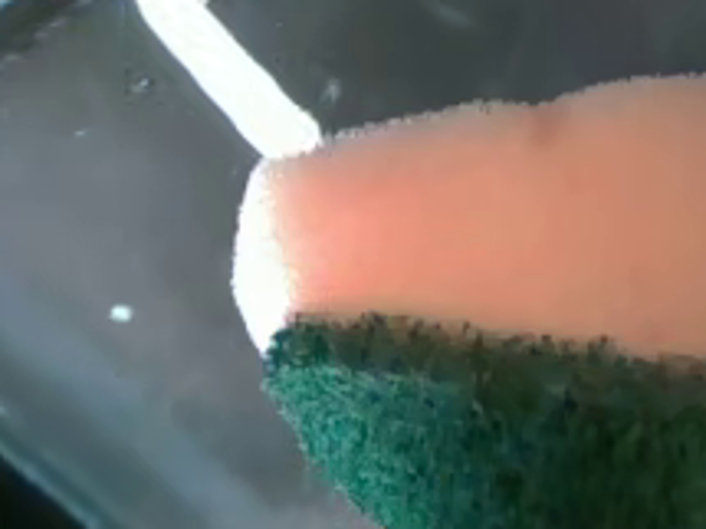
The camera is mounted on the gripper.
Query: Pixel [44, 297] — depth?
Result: 7.3 in
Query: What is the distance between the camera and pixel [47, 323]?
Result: 7.4 in
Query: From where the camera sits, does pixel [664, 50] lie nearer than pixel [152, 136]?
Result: Yes
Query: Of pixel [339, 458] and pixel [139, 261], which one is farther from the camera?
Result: Pixel [139, 261]
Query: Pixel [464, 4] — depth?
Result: 5.3 in
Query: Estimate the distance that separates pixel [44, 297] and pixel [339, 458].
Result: 5.0 in
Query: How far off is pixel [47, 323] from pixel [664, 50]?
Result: 4.4 in
